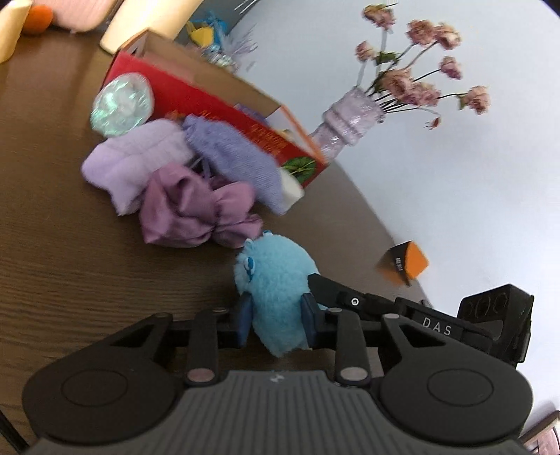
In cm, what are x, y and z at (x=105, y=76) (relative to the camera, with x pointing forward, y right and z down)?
(18.4, -17.3, -15.8)

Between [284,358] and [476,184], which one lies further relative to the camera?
[476,184]

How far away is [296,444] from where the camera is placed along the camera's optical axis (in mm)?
36

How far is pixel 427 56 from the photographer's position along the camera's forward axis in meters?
0.72

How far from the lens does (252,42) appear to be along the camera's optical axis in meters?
1.79

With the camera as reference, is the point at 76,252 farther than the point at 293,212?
No

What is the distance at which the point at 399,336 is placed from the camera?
0.241ft

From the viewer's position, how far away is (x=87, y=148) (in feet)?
0.57

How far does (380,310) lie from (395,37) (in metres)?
1.25

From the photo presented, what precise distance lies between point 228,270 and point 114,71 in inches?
8.80

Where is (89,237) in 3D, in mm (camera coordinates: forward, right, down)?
(136, -121, 2)

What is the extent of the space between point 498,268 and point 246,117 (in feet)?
2.30

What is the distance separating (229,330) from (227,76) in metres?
0.48

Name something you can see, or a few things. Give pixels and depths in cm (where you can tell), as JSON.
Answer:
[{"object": "open red cardboard box", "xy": [217, 102], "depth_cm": 25.2}, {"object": "violet knitted cloth", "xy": [238, 158], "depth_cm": 23.2}, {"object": "lilac towel", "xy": [137, 161], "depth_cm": 15.5}, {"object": "crumpled purple cloth", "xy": [196, 210], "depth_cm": 16.2}, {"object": "fluffy light-blue plush toy", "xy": [277, 280]}, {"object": "small orange-and-black carton", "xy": [403, 266], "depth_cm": 59.1}]

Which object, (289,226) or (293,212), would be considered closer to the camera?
(289,226)

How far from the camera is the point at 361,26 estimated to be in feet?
3.31

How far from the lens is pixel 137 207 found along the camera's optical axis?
167 mm

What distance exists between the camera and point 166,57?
0.35 metres
